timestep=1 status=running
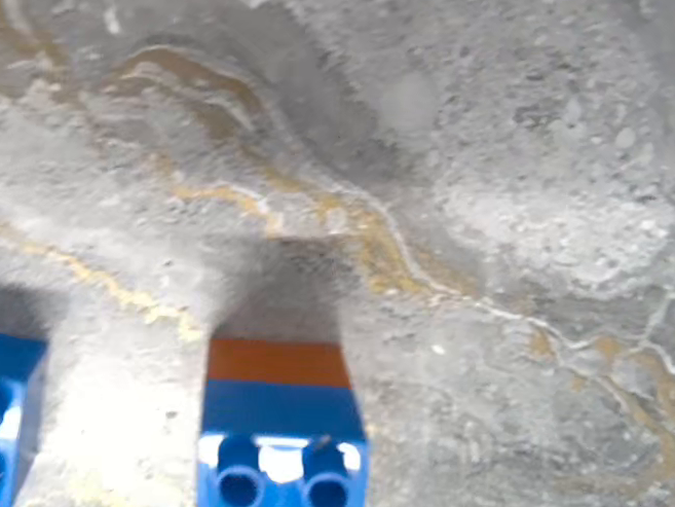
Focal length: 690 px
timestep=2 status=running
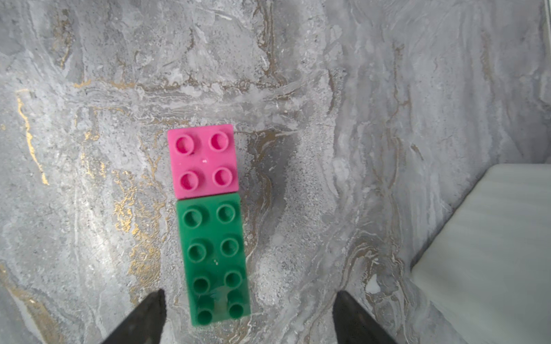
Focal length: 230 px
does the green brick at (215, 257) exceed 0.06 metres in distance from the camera yes
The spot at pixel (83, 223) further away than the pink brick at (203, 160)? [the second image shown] yes
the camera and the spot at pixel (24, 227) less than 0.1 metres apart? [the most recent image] no
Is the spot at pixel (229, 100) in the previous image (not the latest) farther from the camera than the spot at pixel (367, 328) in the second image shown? yes
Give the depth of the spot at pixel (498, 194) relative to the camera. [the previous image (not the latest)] 0.163 metres
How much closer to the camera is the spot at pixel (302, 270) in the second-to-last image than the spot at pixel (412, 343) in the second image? 0.138 metres
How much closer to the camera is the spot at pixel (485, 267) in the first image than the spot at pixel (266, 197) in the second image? 0.056 metres
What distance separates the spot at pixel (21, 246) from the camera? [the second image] 0.162 metres
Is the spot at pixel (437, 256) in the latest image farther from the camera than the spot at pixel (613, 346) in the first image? yes
